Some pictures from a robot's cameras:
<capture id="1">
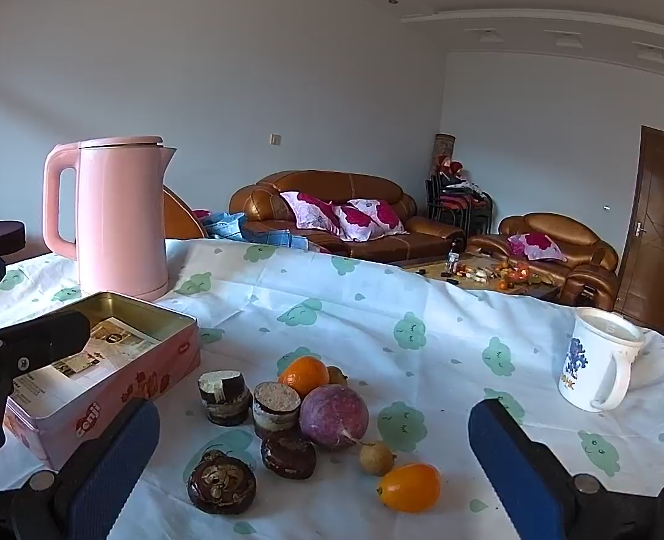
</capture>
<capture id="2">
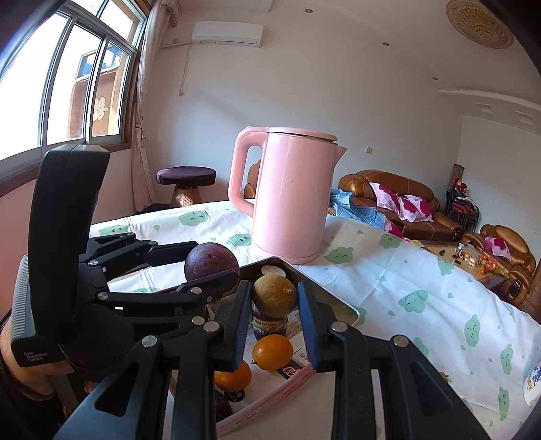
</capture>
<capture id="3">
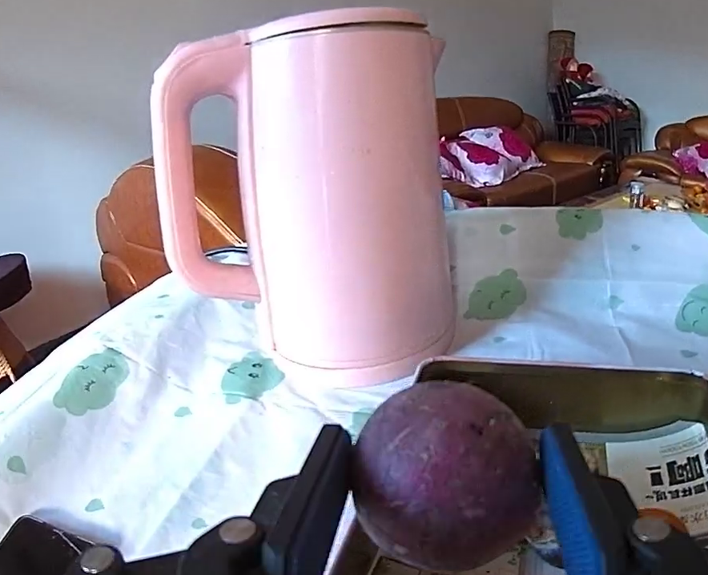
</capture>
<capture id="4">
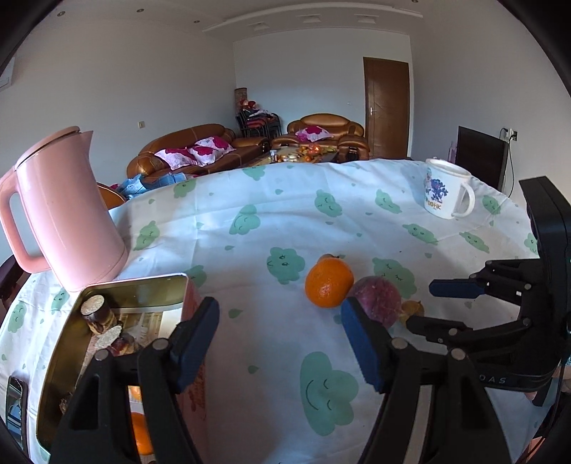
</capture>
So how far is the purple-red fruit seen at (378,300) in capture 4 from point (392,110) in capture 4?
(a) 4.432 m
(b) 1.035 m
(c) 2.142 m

a

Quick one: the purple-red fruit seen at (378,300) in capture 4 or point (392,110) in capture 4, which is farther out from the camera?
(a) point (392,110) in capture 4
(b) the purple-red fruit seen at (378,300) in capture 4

a

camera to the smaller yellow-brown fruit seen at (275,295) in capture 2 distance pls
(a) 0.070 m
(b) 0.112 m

b

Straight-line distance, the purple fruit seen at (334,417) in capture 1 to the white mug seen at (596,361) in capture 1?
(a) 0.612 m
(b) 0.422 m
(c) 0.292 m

c

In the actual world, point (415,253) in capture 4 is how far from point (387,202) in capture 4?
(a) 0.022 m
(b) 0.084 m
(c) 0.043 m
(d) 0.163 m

d

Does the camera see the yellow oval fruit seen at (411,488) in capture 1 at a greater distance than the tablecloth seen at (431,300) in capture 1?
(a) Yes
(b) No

b

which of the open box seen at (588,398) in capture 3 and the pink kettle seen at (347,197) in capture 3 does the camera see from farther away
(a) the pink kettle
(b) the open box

a

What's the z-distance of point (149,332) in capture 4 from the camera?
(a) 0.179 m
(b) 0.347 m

a

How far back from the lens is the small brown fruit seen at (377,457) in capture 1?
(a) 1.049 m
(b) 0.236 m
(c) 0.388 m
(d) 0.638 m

b

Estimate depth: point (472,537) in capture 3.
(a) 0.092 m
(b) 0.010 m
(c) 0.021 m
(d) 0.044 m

a

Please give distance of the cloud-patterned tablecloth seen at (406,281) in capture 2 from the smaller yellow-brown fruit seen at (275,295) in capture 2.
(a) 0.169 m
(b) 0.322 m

b

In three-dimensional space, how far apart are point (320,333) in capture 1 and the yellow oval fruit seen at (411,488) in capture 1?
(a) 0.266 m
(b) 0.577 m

a

